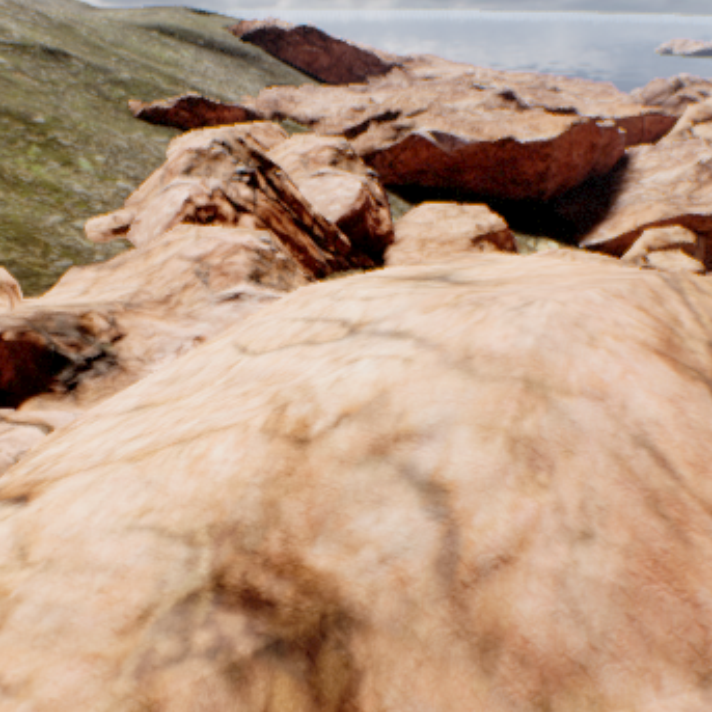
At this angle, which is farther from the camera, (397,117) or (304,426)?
(397,117)

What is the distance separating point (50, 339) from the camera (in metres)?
24.8

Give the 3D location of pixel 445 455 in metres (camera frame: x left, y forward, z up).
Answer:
(-0.50, 4.01, -0.60)

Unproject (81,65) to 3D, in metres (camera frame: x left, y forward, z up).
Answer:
(29.18, 71.22, 30.32)

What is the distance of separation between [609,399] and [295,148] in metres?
60.4

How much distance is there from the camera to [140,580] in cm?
363

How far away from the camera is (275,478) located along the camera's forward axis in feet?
13.6

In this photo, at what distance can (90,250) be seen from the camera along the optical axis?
3849 centimetres

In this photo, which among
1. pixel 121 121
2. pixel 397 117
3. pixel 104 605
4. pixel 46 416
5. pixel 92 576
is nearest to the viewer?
pixel 104 605

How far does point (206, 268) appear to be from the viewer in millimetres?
31073

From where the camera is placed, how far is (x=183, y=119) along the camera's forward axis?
69.3 metres

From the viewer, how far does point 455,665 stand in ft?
10.3

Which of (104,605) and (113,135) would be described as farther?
(113,135)

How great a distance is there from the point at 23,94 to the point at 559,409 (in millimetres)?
66239

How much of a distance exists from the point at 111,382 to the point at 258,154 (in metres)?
29.0

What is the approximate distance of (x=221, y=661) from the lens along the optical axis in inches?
119

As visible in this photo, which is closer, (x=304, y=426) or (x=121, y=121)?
(x=304, y=426)

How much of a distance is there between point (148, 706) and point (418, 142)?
245 feet

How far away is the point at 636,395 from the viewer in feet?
14.4

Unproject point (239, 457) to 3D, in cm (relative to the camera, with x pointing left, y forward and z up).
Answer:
(78, 435, -69)

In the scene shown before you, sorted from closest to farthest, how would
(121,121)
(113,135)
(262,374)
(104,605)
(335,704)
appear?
(335,704), (104,605), (262,374), (113,135), (121,121)

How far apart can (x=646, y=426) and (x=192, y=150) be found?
45.6m

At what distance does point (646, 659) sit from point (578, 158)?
88.9 metres
